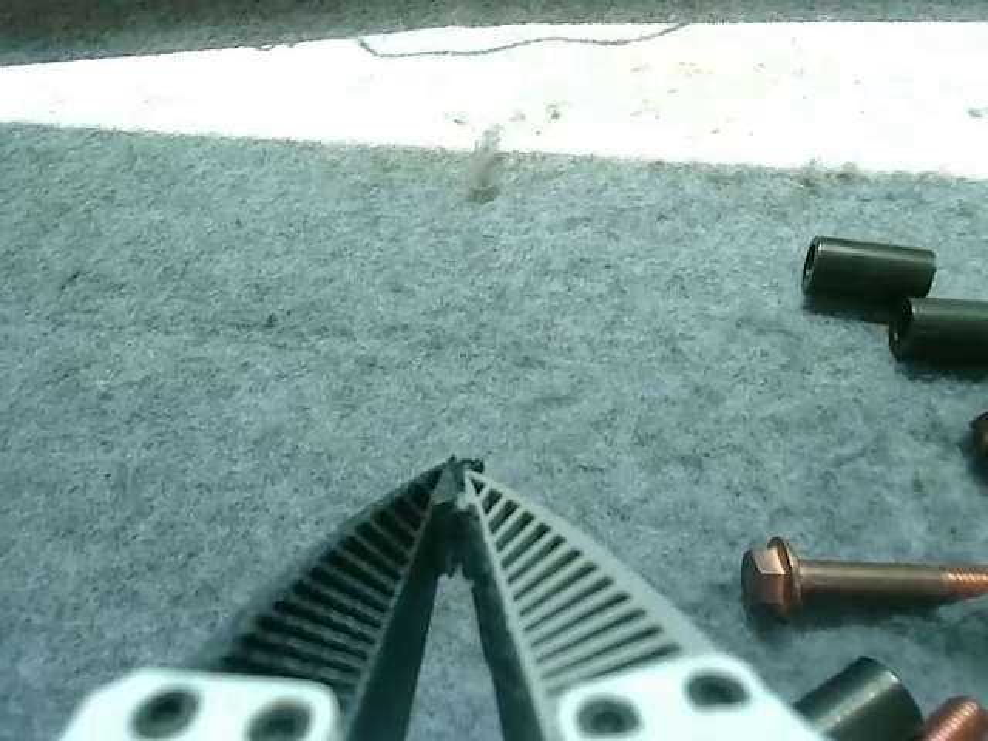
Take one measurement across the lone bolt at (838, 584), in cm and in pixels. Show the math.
True size ≈ 5.2 cm
Endpoints: (741, 572), (954, 600)
Size in the image = √((954 − 741)² + (600 − 572)²) = 215 px
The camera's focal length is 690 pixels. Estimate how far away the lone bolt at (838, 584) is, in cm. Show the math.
Depth = focal length × true size ÷ size in the image = 690 × 5.2 ÷ 215 = 16.7 cm
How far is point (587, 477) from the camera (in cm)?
20.5
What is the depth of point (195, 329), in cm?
25.2
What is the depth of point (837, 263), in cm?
21.8
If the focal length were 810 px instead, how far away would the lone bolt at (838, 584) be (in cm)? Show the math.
Depth = focal length × true size ÷ size in the image = 810 × 5.2 ÷ 215 = 19.6 cm
